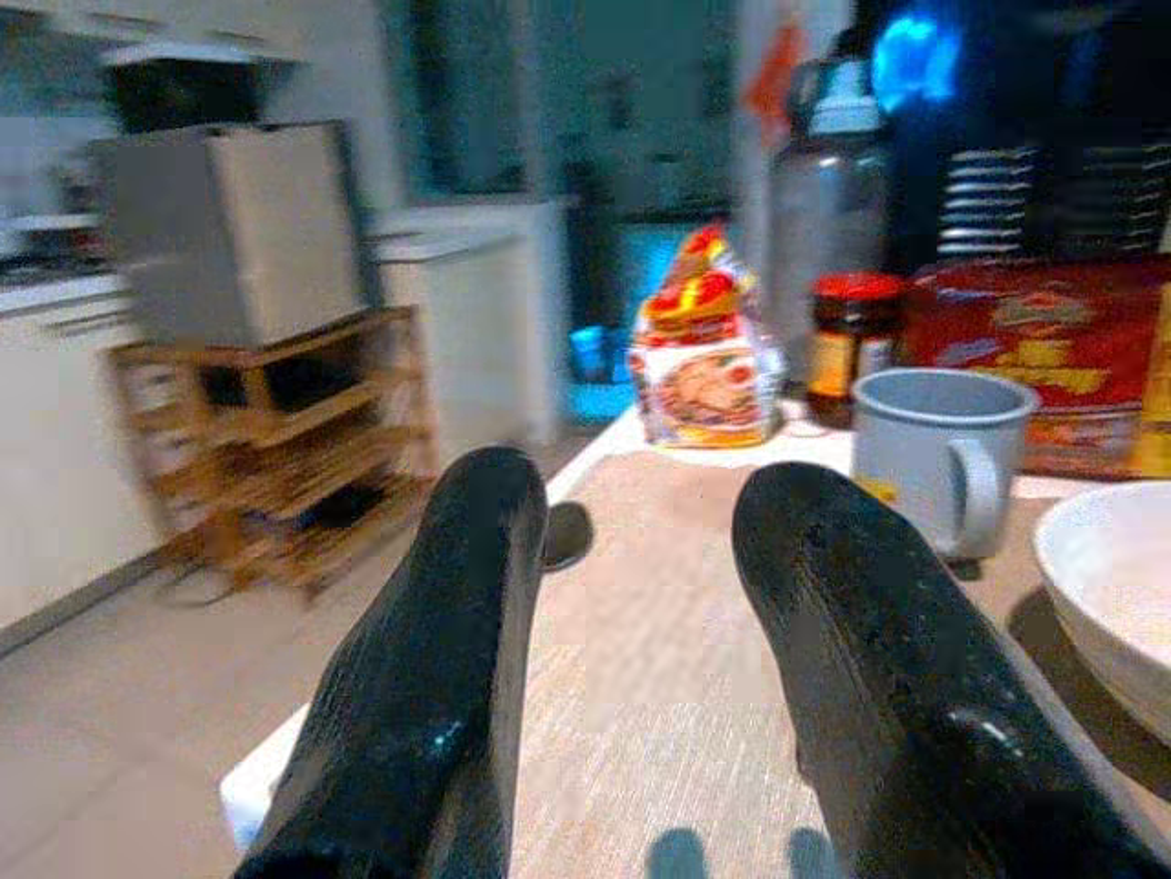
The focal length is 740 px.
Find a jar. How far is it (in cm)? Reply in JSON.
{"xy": [855, 303], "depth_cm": 50.4}
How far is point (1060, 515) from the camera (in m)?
0.28
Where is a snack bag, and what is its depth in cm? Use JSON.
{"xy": [705, 365], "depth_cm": 50.1}
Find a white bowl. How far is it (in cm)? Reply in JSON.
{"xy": [1104, 541], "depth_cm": 27.8}
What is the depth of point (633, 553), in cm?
38.7
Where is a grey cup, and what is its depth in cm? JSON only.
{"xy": [941, 431], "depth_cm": 33.4}
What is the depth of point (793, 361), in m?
0.57
